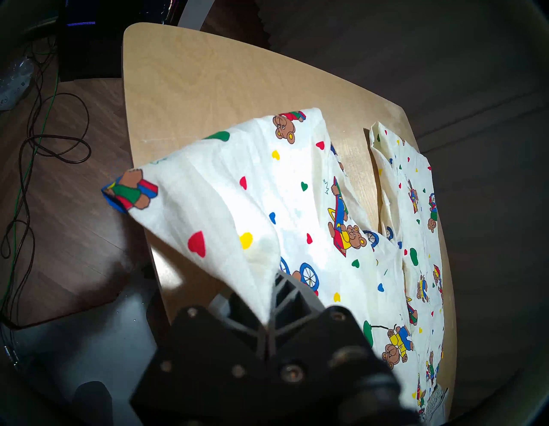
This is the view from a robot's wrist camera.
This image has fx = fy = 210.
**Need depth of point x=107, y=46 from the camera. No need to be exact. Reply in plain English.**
From the lens, point x=107, y=46 is about 62 cm away.

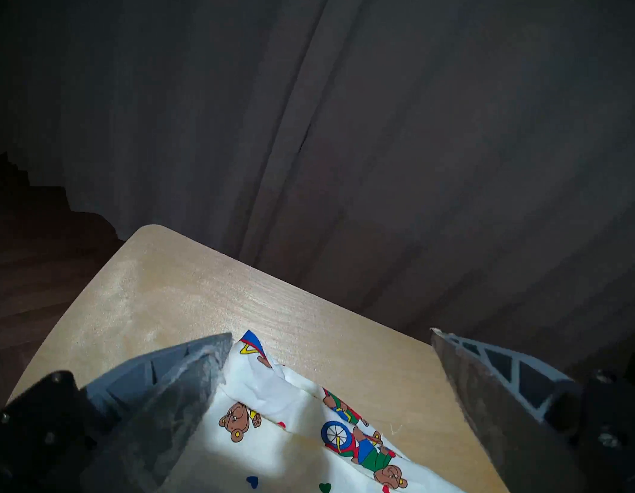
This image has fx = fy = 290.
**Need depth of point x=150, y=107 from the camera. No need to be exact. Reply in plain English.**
From the lens, point x=150, y=107 is about 72 cm away.

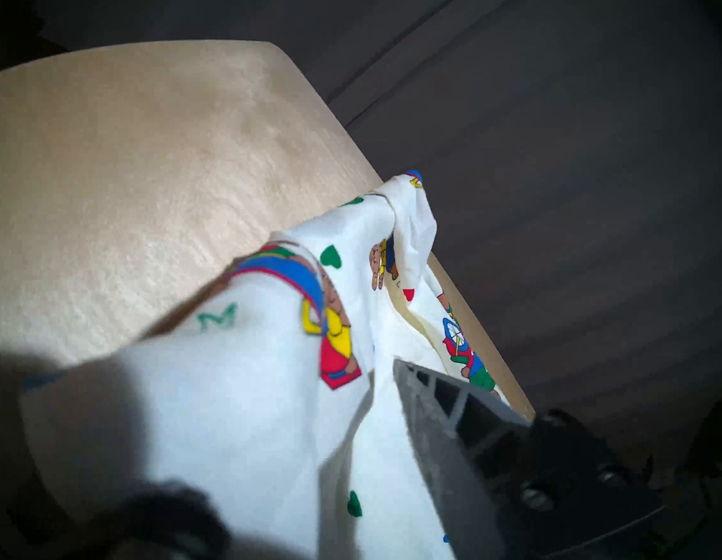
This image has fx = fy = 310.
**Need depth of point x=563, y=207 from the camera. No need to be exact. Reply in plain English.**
From the lens, point x=563, y=207 is about 72 cm away.

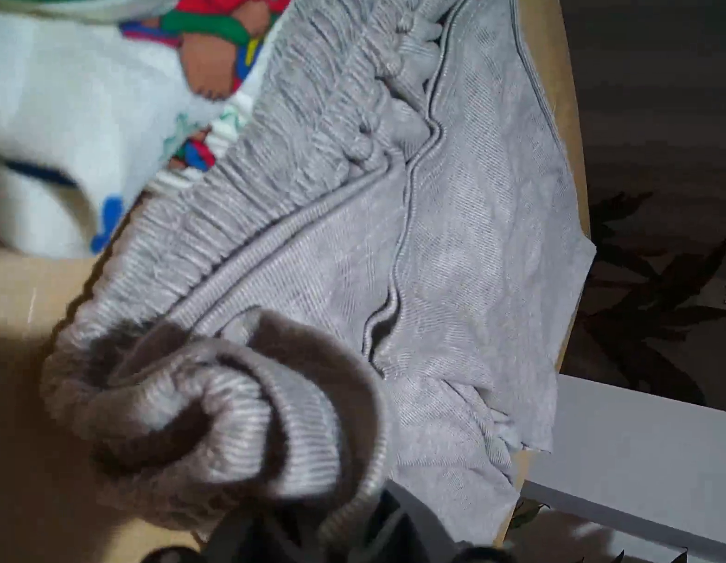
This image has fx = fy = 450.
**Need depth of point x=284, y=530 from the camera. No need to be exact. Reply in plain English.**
From the lens, point x=284, y=530 is about 9 cm away.

